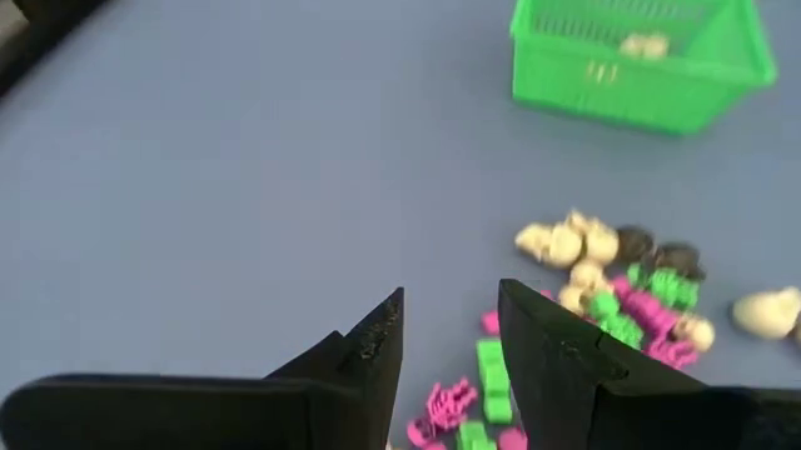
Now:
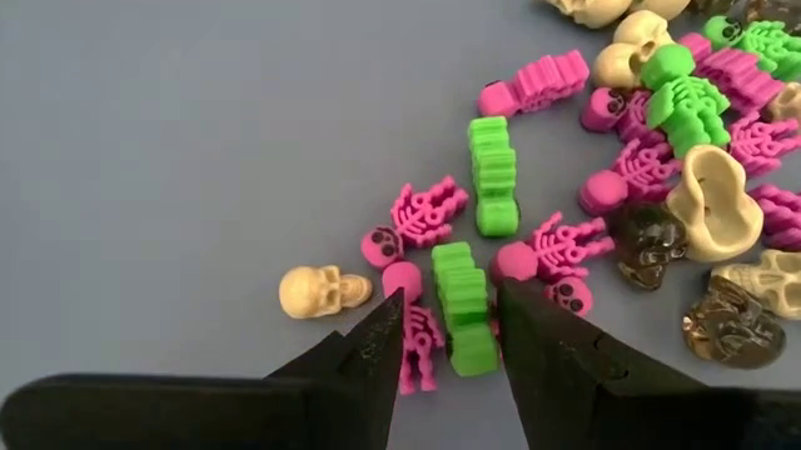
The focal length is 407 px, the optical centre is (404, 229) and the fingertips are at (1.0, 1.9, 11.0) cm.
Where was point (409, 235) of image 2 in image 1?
[440, 424]
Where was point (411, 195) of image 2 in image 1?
[440, 391]
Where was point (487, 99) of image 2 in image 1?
[487, 323]
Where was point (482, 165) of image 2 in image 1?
[487, 374]
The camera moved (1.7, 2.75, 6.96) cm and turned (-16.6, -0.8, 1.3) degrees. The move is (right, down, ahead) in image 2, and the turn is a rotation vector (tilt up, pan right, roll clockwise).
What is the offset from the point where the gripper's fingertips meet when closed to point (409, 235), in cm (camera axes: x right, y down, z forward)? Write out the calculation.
Same point in image 1: (440, 424)
Lens distortion: small
Corrected for the turn = (440, 424) rotated by (16.6, 0.8, -1.3) degrees = (445, 293)
Shift in y = 293 − 235 = 58 px
Pixels from centre = 293 − 229 = 64 px
Depth = (focal length × move down − pixels from centre × move ahead) / shift = (407 × 2.75 − 64 × 6.96) / 58 = (1119.25 − 445.44) / 58 = 673.81 / 58 = 11.6 cm
Right of the camera = (x − centre x) × depth / focal length = (409 − 404) × 11.6 / 407 = 0.1 cm
Down from the camera = (y − centre y) × depth / focal length = (235 − 229) × 11.6 / 407 = 0.2 cm
From the fingertips = (right, down, depth) − fingertips = (0.1, 0.2, 11.6) − (1.0, 1.9, 11.0) = (-0.9, -1.7, 0.6) cm
Between the fingers? maybe
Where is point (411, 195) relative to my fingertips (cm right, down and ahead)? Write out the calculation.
Same point in image 1: (440, 391)
Lens distortion: small
Corrected for the turn = (440, 391) rotated by (16.6, 0.8, -1.3) degrees = (445, 265)
Shift in y = 265 − 195 = 70 px
Pixels from centre = 265 − 229 = 36 px
Depth = (focal length × move down − pixels from centre × move ahead) / shift = (407 × 2.75 − 36 × 6.96) / 70 = (1119.25 − 250.56) / 70 = 868.69 / 70 = 12.4 cm
Right of the camera = (x − centre x) × depth / focal length = (411 − 404) × 12.4 / 407 = 0.2 cm
Down from the camera = (y − centre y) × depth / focal length = (195 − 229) × 12.4 / 407 = -1.0 cm
From the fingertips = (right, down, depth) − fingertips = (0.2, -1.0, 12.4) − (1.0, 1.9, 11.0) = (-0.8, -2.9, 1.4) cm
Between the fingers? no
